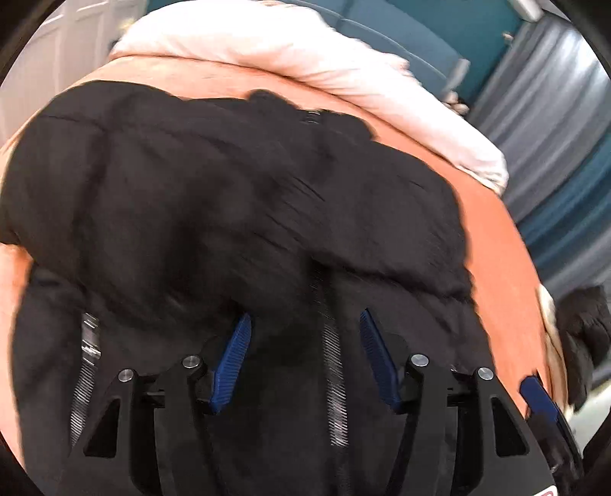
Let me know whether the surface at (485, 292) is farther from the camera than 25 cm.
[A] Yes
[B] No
A

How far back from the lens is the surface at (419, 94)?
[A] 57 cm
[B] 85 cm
A

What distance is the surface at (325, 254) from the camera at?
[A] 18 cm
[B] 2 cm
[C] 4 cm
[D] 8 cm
A

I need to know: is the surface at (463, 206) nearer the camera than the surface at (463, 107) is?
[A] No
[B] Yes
B

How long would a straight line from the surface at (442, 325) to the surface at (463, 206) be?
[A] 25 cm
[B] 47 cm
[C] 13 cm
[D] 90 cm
B

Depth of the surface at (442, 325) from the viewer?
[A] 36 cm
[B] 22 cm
B

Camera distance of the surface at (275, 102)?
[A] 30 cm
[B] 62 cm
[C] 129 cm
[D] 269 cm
A

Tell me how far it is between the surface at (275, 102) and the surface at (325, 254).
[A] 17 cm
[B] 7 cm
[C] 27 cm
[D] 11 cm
C

